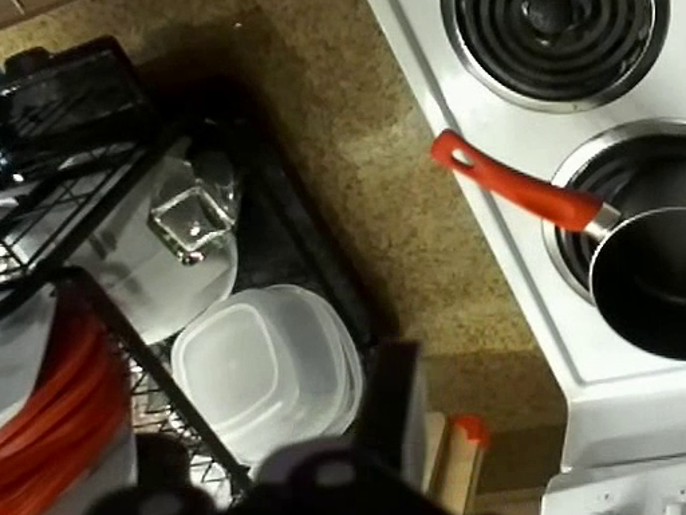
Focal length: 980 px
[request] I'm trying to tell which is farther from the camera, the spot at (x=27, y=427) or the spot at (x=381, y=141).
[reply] The spot at (x=381, y=141)
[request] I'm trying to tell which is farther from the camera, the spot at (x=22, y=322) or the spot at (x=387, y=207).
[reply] The spot at (x=387, y=207)
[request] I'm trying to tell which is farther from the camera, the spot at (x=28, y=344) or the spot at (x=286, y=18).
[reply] The spot at (x=286, y=18)
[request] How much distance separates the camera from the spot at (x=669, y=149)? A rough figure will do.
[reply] ~32 inches
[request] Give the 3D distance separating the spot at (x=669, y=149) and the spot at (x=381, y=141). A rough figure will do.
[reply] ~11 inches
